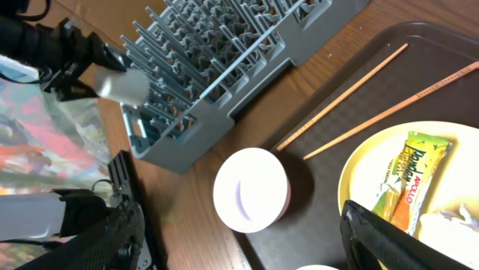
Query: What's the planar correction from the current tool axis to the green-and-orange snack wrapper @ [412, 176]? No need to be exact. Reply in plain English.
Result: The alignment correction needed for the green-and-orange snack wrapper @ [412, 176] in the end effector's frame is 20 centimetres right and 9 centimetres down.
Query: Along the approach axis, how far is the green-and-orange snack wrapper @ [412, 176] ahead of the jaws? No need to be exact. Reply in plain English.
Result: In the gripper's forward direction, the gap from the tips to the green-and-orange snack wrapper @ [412, 176] measures 16 centimetres.
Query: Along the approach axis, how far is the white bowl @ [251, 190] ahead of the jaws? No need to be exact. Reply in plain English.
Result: In the gripper's forward direction, the gap from the tips to the white bowl @ [251, 190] measures 25 centimetres.
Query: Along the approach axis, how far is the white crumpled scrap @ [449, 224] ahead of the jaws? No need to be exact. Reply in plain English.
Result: In the gripper's forward direction, the gap from the tips to the white crumpled scrap @ [449, 224] measures 10 centimetres.
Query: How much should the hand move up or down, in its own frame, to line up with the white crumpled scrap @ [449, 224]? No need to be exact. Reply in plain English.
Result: For the arm to point straight at the white crumpled scrap @ [449, 224], its up/down shift in the gripper frame is 10 centimetres down.
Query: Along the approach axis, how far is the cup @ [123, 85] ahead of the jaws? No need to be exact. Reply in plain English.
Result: In the gripper's forward direction, the gap from the tips to the cup @ [123, 85] measures 34 centimetres.
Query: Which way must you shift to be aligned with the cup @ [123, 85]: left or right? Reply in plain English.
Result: The side of the gripper that the cup @ [123, 85] is on is the left.
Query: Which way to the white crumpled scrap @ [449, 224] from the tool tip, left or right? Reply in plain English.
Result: In the photo, the white crumpled scrap @ [449, 224] is found to the right of the gripper.
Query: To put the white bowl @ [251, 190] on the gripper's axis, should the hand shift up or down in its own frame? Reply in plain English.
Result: For pointing at the white bowl @ [251, 190], the required vertical shift in the tool frame is down.
